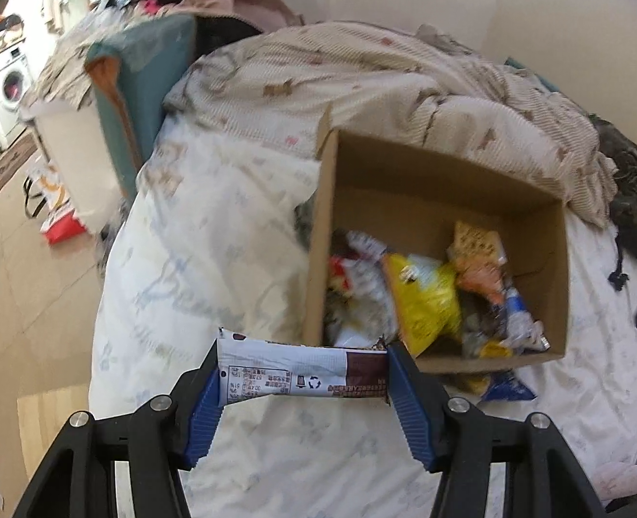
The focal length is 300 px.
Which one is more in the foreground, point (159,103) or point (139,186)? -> Point (139,186).
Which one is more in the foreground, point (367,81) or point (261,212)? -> Point (261,212).
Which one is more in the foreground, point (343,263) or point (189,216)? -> Point (343,263).
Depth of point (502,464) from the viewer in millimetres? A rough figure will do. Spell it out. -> Two hundred eighteen millimetres.
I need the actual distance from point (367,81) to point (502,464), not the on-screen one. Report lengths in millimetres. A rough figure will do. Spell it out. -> Six hundred fifty-six millimetres.
